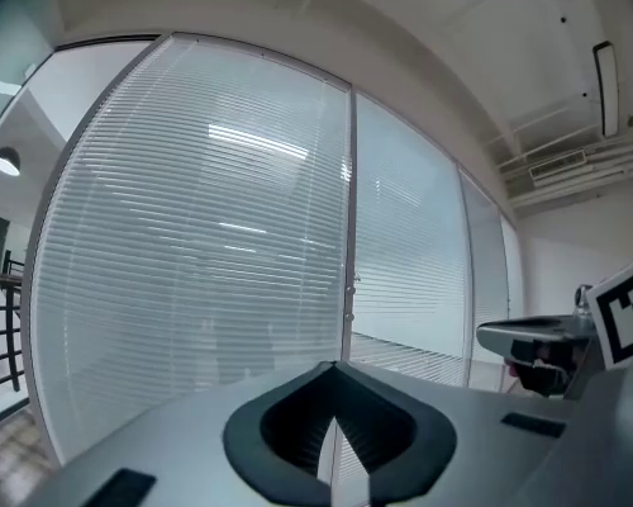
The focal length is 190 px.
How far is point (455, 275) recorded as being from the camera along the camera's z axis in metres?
0.95

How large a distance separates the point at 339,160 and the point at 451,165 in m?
1.03

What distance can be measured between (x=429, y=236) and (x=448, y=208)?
341 mm

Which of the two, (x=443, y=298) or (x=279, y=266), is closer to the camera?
(x=279, y=266)

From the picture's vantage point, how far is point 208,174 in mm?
548

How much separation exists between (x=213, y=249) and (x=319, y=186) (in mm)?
422

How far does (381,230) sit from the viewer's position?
774mm

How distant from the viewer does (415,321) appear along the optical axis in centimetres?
76.0

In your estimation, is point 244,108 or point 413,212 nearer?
point 244,108

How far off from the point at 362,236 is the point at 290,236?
28.4cm

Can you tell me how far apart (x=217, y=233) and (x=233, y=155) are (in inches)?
10.87

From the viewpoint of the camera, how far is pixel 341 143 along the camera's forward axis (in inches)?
30.89

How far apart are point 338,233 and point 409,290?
0.41 metres

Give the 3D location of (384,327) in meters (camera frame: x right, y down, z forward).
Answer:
(0.266, 0.291, 0.687)

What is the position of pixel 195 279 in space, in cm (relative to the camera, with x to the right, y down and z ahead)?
(-33.4, 6.5, 48.2)

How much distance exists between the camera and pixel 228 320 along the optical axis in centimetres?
49.4

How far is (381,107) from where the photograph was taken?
98.1 cm

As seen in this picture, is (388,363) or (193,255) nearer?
(193,255)

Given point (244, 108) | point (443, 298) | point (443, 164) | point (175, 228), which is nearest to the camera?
point (175, 228)

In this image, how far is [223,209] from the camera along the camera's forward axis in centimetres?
55.0

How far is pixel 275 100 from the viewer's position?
0.70 meters

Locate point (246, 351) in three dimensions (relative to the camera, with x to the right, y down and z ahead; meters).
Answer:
(-0.206, 0.276, 0.491)

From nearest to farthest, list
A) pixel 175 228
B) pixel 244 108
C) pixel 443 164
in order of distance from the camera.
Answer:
pixel 175 228, pixel 244 108, pixel 443 164
